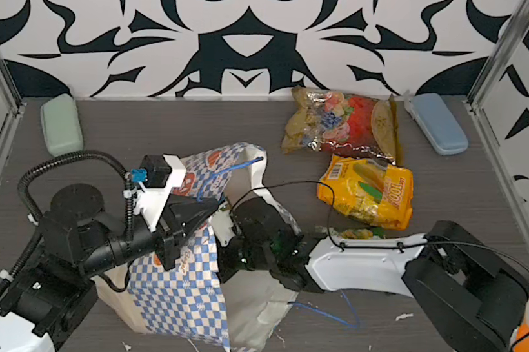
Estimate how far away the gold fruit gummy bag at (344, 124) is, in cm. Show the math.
Opposite edges: (289, 118), (400, 130)
Actual size ≈ 25.2 cm
Apparent size = sqrt((400 - 289)^2 + (130 - 118)^2) = 112 px
Focal length ≈ 490 px
Distance = focal length * actual size / apparent size = 490 * 25.2 / 112 = 110.2 cm
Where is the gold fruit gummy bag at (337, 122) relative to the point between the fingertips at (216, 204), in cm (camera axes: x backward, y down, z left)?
-43.7, -13.7, -26.6
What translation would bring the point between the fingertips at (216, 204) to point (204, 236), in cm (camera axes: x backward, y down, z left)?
0.8, 4.3, 1.7
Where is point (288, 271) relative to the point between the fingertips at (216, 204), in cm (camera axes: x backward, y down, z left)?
-2.6, 9.8, -10.3
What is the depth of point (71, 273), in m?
0.556
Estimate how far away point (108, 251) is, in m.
0.587
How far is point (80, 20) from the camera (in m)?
1.119
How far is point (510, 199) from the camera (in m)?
1.092
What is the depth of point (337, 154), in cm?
107.5
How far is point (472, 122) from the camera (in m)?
1.226
